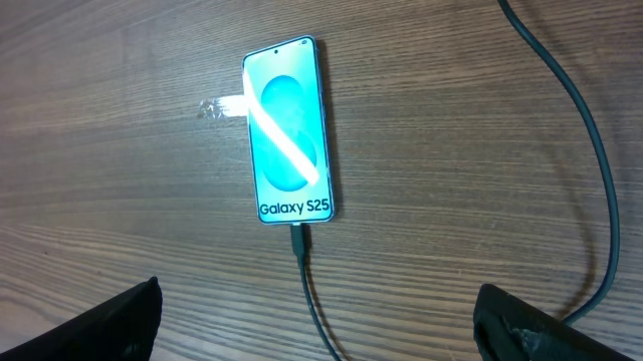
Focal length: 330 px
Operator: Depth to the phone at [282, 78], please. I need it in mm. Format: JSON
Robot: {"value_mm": 265}
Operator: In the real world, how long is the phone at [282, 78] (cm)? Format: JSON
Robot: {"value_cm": 14.6}
